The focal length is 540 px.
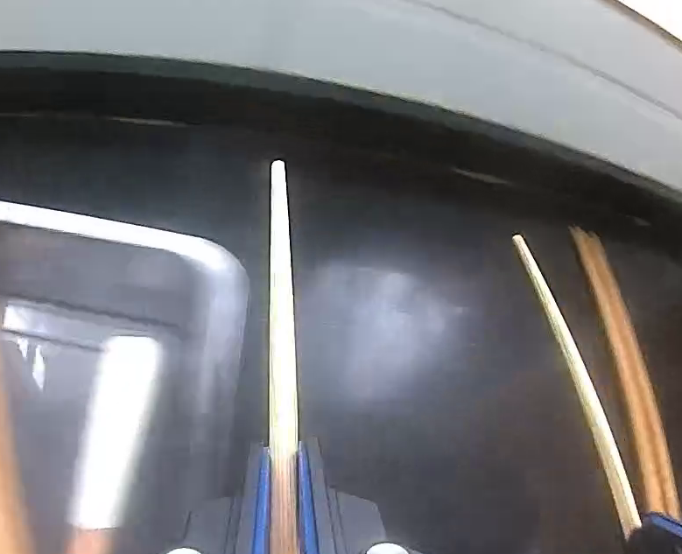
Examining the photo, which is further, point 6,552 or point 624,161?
point 624,161

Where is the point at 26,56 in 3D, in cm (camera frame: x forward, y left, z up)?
(27.4, 18.9, 14.4)

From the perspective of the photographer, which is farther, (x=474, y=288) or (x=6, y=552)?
(x=474, y=288)

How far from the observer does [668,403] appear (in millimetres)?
374

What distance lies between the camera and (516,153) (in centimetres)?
40.5

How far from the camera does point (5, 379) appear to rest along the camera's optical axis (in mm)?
220

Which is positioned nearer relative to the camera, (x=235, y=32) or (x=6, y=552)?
(x=6, y=552)

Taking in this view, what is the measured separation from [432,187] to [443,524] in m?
0.24

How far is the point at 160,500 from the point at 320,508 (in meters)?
0.16

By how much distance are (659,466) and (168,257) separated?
367mm

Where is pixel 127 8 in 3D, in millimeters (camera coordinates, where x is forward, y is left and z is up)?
(265, 116, 158)

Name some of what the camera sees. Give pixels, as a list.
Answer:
- clear plastic tray [186, 253]

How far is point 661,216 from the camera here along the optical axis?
48.9cm

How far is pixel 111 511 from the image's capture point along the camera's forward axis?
0.678 ft

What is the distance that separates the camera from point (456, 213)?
1.272 ft

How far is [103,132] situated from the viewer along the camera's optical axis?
0.32 metres

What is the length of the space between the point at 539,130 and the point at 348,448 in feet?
0.91

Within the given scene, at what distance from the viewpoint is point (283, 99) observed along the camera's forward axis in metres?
0.34
